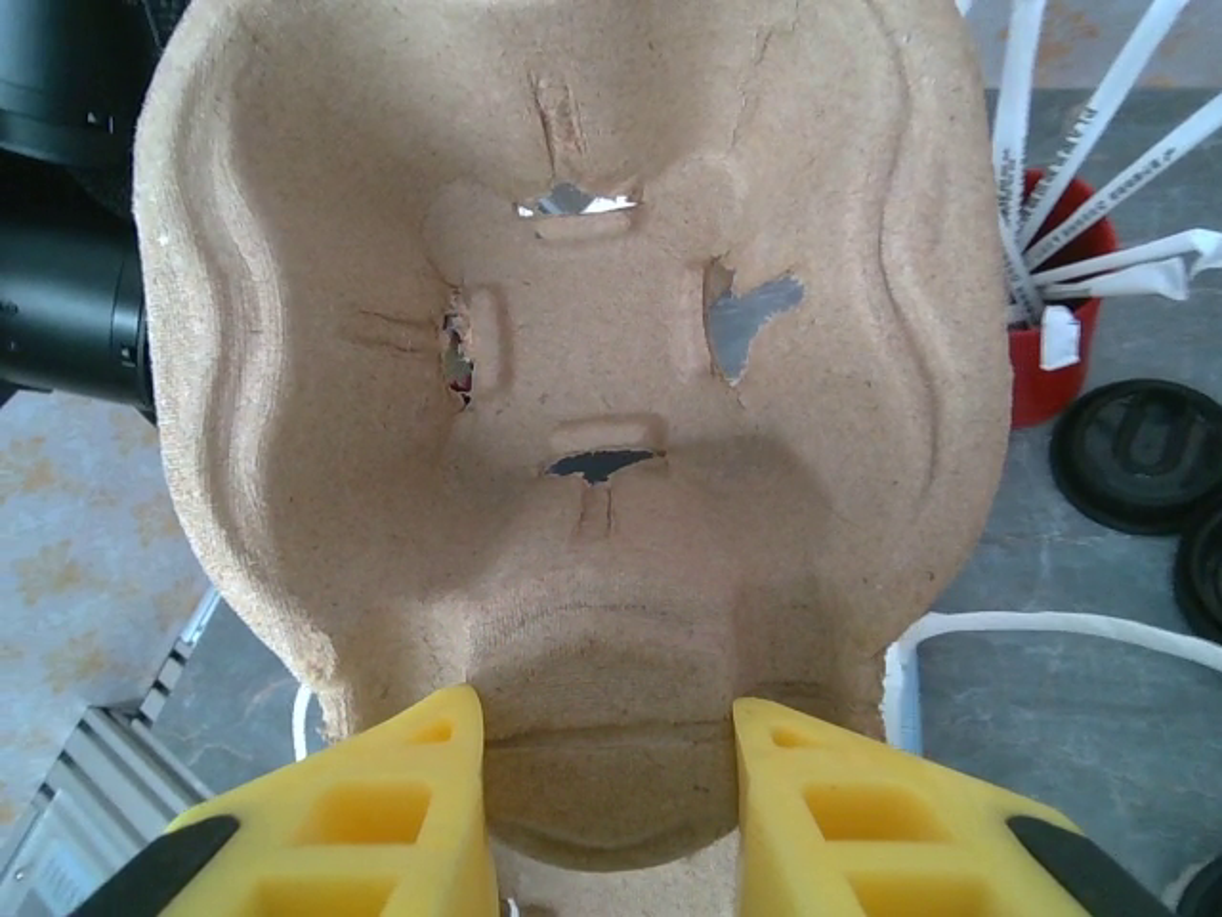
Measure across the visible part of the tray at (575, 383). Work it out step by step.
Actual size ≈ 10.1 cm
Edge pixels: (161, 435), (1007, 435)
Apparent size = 1007 − 161 = 846 px
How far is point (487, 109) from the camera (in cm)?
10.7
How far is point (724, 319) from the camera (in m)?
0.13
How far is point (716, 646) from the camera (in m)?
0.09
